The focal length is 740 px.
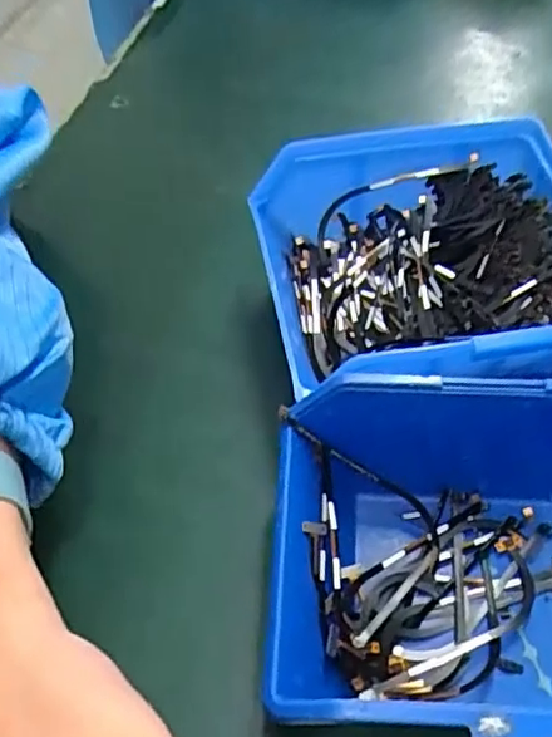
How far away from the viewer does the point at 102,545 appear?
293 millimetres

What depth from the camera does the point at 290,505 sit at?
9.84 inches

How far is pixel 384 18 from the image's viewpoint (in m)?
0.59

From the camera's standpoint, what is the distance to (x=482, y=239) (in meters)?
0.32

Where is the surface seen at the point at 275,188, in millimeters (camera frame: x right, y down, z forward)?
(0, -84, 355)

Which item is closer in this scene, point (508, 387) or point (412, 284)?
point (508, 387)

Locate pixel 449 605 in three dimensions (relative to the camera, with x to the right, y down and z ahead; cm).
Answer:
(6.4, 8.8, 26.5)

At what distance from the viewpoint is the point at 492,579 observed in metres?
0.27

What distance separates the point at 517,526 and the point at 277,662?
11.9cm

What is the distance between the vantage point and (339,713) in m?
0.19

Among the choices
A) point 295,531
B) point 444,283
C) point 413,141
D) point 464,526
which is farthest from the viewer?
point 413,141

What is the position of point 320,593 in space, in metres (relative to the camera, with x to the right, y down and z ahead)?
(0.015, 0.077, 0.247)

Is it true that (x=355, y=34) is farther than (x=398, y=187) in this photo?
Yes

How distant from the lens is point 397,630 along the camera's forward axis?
0.841ft

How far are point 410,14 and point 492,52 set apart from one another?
7.8 centimetres

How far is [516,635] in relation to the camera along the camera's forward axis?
258 millimetres

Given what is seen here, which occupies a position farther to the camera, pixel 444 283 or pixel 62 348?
pixel 444 283

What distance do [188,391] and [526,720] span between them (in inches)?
7.70

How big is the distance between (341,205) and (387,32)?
28.0 centimetres

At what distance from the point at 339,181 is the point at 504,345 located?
0.437ft

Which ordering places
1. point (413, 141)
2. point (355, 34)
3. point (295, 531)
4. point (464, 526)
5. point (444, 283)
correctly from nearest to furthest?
point (295, 531), point (464, 526), point (444, 283), point (413, 141), point (355, 34)

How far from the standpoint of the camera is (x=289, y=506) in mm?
250

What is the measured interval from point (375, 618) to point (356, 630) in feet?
0.04
